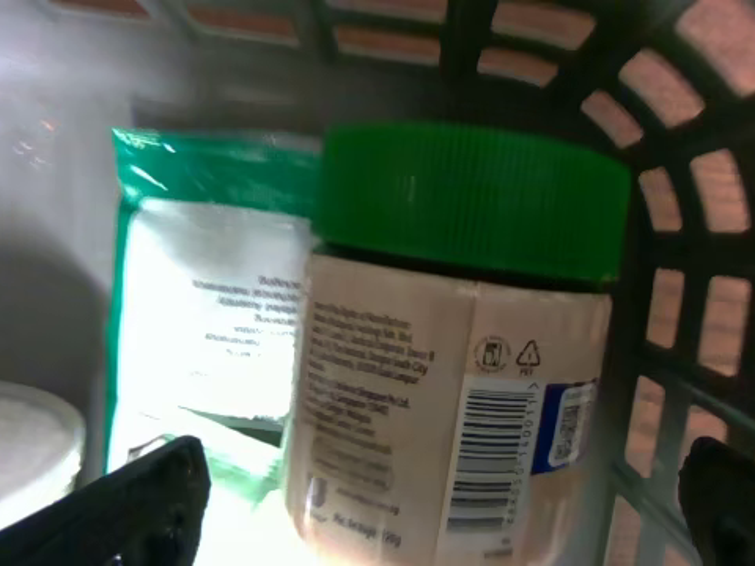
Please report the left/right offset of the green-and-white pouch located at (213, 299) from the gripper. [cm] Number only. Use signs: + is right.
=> -6.2
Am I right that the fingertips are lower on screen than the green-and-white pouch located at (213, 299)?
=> yes
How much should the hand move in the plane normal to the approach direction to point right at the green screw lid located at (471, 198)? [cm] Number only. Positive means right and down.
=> [0.5, -4.9]
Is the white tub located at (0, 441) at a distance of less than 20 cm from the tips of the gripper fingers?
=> yes
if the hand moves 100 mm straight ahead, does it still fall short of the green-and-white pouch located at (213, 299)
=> no
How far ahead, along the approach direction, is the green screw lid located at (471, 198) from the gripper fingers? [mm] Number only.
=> 8
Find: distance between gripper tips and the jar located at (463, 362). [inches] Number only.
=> 1.0
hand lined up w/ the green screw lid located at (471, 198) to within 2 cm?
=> no
